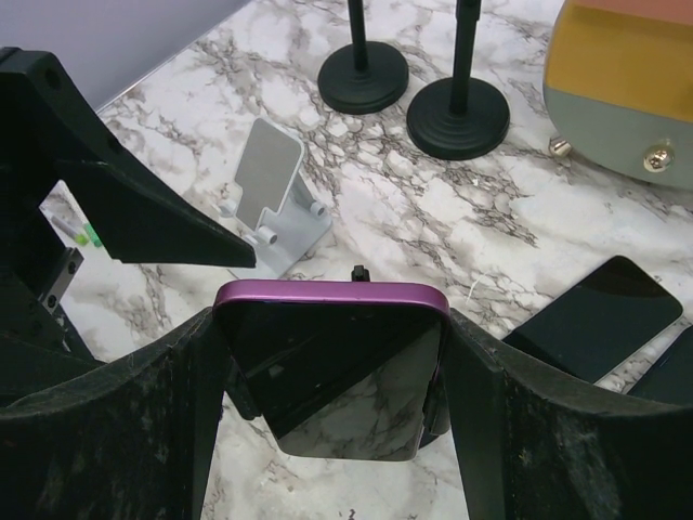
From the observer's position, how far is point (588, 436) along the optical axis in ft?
0.18

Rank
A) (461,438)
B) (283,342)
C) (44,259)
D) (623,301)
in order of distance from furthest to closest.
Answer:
1. (623,301)
2. (44,259)
3. (283,342)
4. (461,438)

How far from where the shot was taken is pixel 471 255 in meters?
0.41

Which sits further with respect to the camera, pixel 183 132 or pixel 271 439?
pixel 183 132

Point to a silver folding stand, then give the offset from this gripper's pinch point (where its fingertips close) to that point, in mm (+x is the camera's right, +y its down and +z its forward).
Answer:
[272,195], offset (-60, -77, 212)

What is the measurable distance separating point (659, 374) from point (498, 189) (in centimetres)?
21.4

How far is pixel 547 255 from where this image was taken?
39.5cm

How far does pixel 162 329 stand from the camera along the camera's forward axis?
422mm

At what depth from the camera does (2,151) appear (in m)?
0.15

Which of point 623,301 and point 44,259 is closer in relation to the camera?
point 44,259

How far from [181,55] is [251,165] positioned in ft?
1.17

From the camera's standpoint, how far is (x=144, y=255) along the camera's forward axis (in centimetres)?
21.4

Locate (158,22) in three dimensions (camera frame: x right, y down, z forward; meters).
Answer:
(-0.280, -0.353, 0.615)

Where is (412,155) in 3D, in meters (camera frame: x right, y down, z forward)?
(0.068, -0.119, 0.468)

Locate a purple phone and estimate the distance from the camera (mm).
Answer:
[337,359], 143 mm

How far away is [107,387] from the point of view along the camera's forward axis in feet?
0.26

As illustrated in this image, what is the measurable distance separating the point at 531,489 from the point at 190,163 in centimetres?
52.0

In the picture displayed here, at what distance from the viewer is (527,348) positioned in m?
0.35

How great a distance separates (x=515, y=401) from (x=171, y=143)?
0.55 meters
